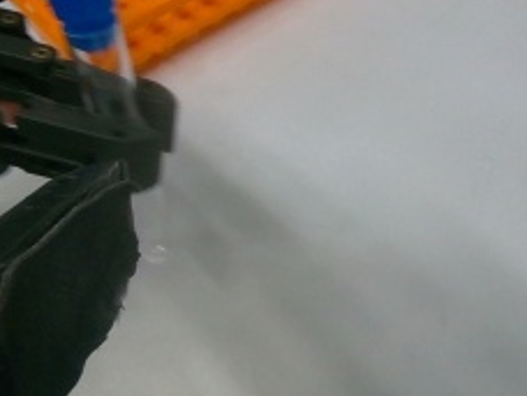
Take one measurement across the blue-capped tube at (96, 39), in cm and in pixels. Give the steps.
Actual span ≈ 1.2 cm
Edges: (71, 46), (120, 33)
Span in pixels = √((120 - 71)² + (46 - 33)²) = 51 px
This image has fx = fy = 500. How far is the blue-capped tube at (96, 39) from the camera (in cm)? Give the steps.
Depth = focal length × actual span / span in pixels = 500 × 1.2 / 51 = 11.8 cm
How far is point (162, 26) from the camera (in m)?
0.361
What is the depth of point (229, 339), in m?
0.221
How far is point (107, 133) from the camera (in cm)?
14.0
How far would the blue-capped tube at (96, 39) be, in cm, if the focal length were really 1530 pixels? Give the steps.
Depth = focal length × actual span / span in pixels = 1530 × 1.2 / 51 = 36.0 cm
